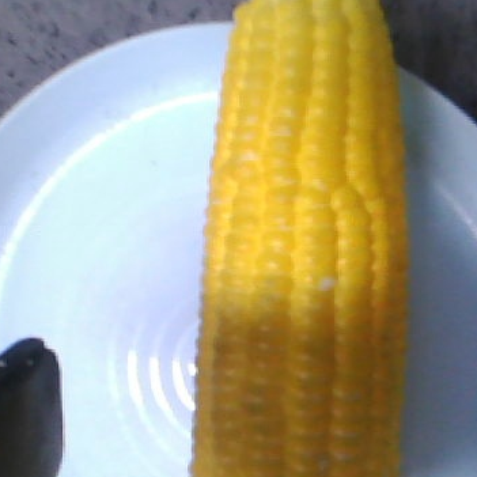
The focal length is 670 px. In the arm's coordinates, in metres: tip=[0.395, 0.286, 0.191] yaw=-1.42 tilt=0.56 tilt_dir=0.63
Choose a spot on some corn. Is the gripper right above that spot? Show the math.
Corn: pixel (301, 354)
Going straight down, the gripper lands at: (294, 376)
Gap right in the picture ~ 0.002 m
Gap up in the picture ~ 0.004 m
Picture right, in the arm's axes = (cos(yaw), sin(yaw)) = (cos(-1.42), sin(-1.42)) = (0.150, -0.989)
Picture up, in the arm's axes = (-sin(yaw), cos(yaw)) = (0.989, 0.150)
Move = gap right * picture right + gap up * picture up = 0.002 * (0.150, -0.989) + 0.004 * (0.989, 0.150) = (0.004, -0.001) m
New position = tip + move = (0.395, 0.286) + (0.004, -0.001) = (0.399, 0.285) m
Distance to move = sqrt(0.004**2 + (-0.001)**2) = 0.004 m
Lined up (within 0.02 m)? 0.004 < 0.02, so yes
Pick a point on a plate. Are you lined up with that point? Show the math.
Plate: pixel (65, 235)
Going straight down, the gripper lands at: (294, 376)
Gap right in the picture ~ -0.083 m
Gap up in the picture ~ 0.033 m
Picture right, in the arm's axes = (cos(yaw), sin(yaw)) = (cos(-1.42), sin(-1.42)) = (0.150, -0.989)
Picture up, in the arm's axes = (-sin(yaw), cos(yaw)) = (0.989, 0.150)
Move = gap right * picture right + gap up * picture up = -0.083 * (0.150, -0.989) + 0.033 * (0.989, 0.150) = (0.020, 0.087) m
New position = tip + move = (0.395, 0.286) + (0.020, 0.087) = (0.415, 0.373) m
Distance to move = sqrt(0.020**2 + 0.087**2) = 0.089 m
Lined up (within 0.02 m)? 0.089 >= 0.02, so no
